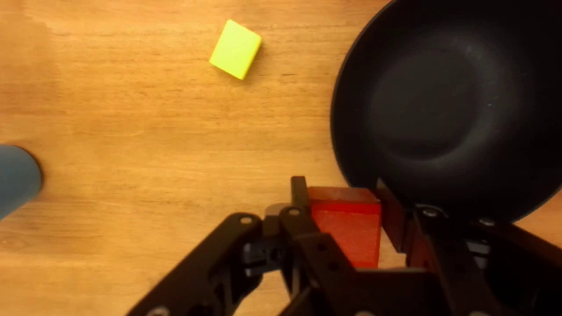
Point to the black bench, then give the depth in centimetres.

no black bench visible

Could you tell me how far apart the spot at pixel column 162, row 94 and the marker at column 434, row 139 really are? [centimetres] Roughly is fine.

no marker in this image

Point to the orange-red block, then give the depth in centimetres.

column 351, row 228, 16 cm

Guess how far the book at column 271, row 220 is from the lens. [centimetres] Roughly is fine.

can't see any book

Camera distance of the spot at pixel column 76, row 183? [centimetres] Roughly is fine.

30 cm

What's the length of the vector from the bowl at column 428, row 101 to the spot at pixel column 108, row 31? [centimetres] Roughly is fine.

27 cm

